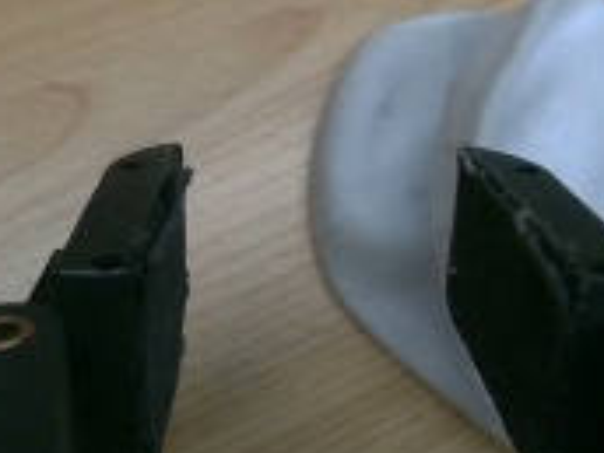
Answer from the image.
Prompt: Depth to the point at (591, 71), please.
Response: 6.0 in

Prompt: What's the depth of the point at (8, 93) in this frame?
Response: 5.4 in

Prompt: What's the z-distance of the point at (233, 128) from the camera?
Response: 5.7 in

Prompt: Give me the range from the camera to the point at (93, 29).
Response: 5.8 in

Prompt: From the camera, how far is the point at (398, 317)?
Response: 5.3 in

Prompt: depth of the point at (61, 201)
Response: 5.2 in

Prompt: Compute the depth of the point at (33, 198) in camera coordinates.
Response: 5.2 in

